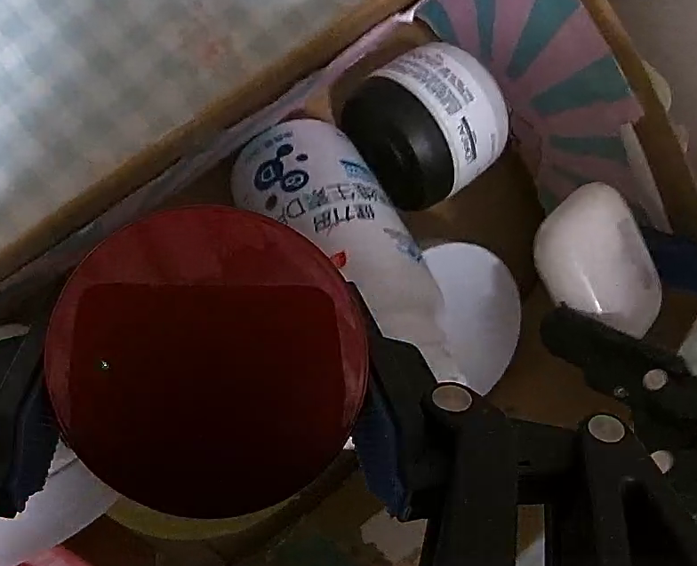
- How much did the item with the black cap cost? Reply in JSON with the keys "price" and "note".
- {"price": null, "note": "The price can't be told from the photo."}
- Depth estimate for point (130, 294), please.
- approx. 82 mm
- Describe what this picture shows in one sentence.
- A black gripper is around a dark red round object above a box holding a white bottle with blue print, a white container with a black cap, a rounded white case and other items.
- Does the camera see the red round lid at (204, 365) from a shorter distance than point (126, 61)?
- yes
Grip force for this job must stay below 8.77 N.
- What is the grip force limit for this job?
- Below 8.77 N.
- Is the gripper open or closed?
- The gripper is partly open, with its fingers on either side of a dark red round object.
